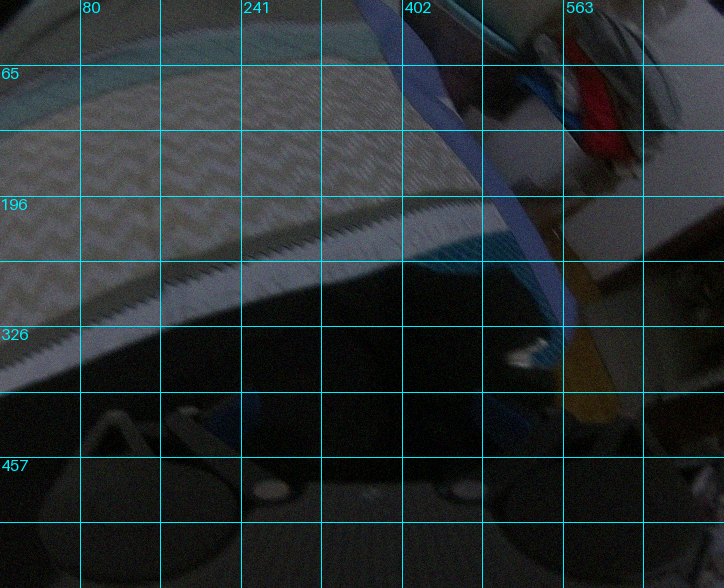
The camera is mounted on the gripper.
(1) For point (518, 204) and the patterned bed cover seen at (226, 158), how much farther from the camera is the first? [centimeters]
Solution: 17.3 centimeters.
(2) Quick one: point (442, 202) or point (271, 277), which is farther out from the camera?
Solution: Point (442, 202).
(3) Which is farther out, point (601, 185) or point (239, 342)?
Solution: Point (601, 185).
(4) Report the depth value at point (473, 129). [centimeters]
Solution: 54.1 centimeters.
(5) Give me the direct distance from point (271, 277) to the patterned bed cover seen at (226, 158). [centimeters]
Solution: 13.0 centimeters.
